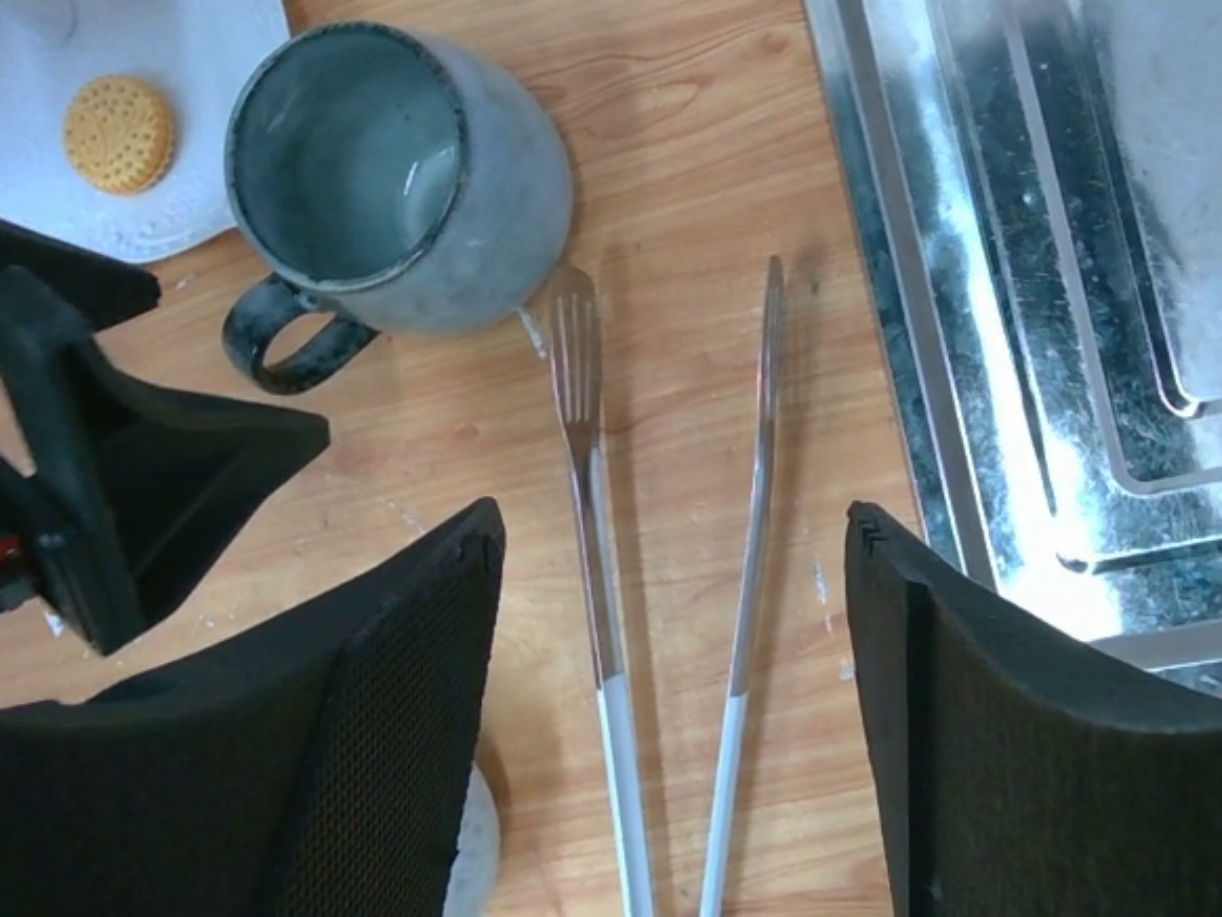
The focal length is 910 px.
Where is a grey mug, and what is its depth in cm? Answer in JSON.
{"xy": [396, 154], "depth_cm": 32.4}
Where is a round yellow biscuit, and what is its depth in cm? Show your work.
Position in the image: (116, 116)
Endpoints: (119, 76), (119, 194)
Span in pixels = 194 − 76 = 118 px
Real span ≈ 4.8 cm
Depth = focal length × real span / span in pixels = 910 × 4.8 / 118 = 37.0 cm
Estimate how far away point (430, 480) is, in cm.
35.1
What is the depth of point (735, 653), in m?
0.32
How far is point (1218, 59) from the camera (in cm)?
29.1
